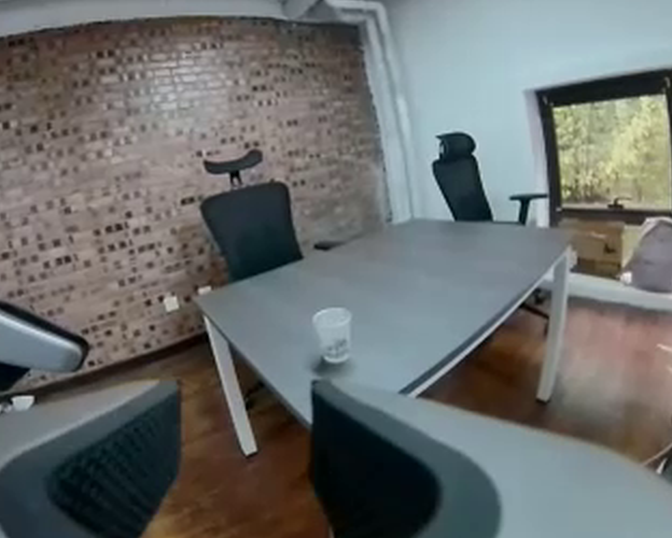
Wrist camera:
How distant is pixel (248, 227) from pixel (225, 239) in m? 0.14
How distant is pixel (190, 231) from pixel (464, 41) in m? 2.33
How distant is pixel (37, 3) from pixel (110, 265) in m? 1.81
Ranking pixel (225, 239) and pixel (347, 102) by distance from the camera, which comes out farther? pixel (347, 102)
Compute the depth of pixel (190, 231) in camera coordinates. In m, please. 1.97
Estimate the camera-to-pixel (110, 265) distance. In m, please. 1.68
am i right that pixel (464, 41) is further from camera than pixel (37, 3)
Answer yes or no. yes
